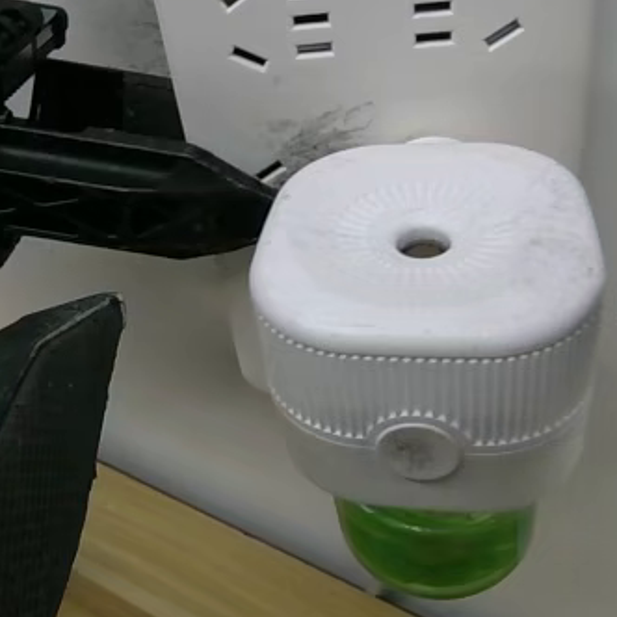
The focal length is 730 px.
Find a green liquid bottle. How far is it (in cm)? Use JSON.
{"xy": [437, 554], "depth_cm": 14.2}
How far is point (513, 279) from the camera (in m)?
0.11
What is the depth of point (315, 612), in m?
0.32
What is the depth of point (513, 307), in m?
0.10
